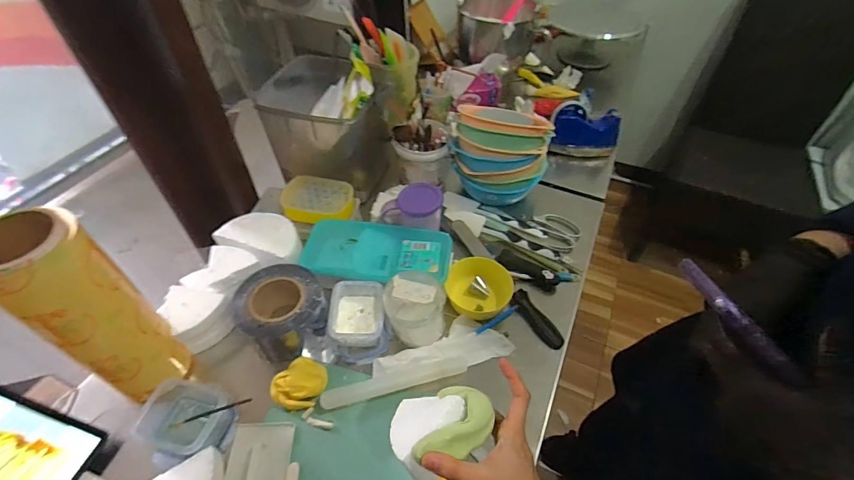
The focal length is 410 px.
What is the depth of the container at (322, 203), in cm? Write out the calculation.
Edge pixels: (280, 195), (355, 206)
True size ≈ 15.5 cm
Apparent size = √((355 - 280)² + (206 - 195)²) = 76 px
Depth = focal length · true size / apparent size = 410 · 15.5 / 76 = 83.6 cm
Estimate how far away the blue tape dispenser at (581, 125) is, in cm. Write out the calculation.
Edge pixels: (551, 120), (621, 120)
True size ≈ 17.6 cm
Apparent size = 621 - 551 = 70 px
Depth = focal length · true size / apparent size = 410 · 17.6 / 70 = 103.1 cm
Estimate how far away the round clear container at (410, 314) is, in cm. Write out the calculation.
Edge pixels: (412, 270), (412, 348)
True size ≈ 12.4 cm
Apparent size = 348 - 270 = 78 px
Depth = focal length · true size / apparent size = 410 · 12.4 / 78 = 65.2 cm
